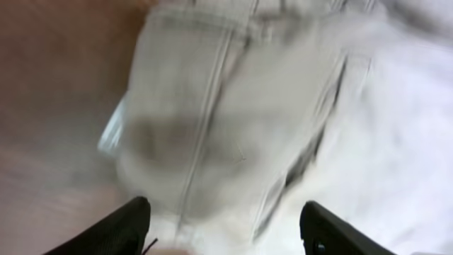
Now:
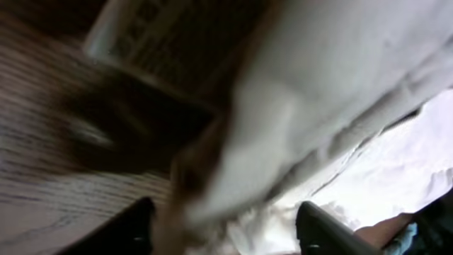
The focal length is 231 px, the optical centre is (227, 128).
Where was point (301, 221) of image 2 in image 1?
on the gripper
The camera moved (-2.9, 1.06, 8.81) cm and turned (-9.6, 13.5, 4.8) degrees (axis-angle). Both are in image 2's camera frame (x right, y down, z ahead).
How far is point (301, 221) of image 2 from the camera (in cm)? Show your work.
In image 1: it moves with the camera, so can't triangulate
Depth by eye ~ 9.1 cm
